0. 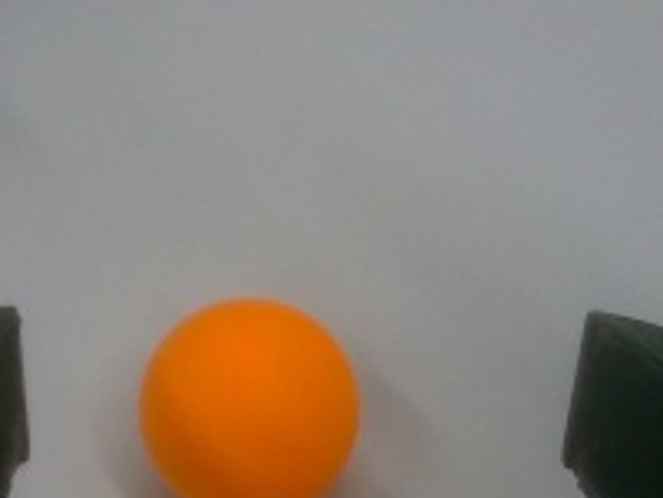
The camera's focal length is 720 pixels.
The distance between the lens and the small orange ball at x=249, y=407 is 0.12m.
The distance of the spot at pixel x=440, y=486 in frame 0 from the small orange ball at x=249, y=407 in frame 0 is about 0.05m.
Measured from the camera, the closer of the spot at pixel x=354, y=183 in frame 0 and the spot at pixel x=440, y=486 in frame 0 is the spot at pixel x=440, y=486 in frame 0.
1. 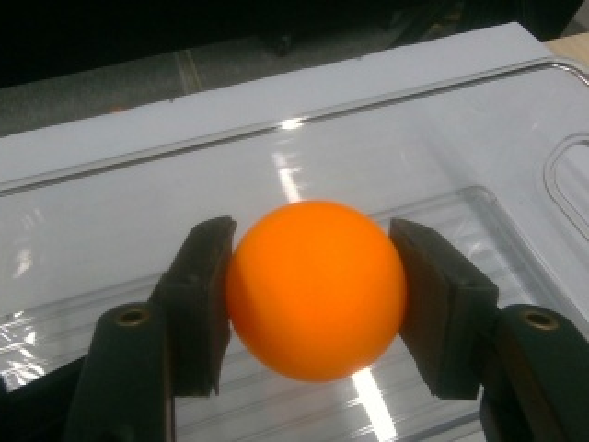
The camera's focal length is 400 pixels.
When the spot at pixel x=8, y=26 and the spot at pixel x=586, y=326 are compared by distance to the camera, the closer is the spot at pixel x=586, y=326.
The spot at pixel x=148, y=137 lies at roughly 0.23m from the camera.
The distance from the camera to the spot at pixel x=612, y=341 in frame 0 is 0.09m.
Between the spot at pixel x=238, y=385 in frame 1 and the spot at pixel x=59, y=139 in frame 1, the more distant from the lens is the spot at pixel x=59, y=139 in frame 1.
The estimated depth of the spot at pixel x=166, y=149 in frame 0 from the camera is 0.20m.
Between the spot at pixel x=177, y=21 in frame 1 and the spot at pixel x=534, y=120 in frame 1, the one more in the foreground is the spot at pixel x=534, y=120 in frame 1.
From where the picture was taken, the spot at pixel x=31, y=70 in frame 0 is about 0.22m away.
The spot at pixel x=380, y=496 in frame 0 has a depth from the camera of 0.15m.
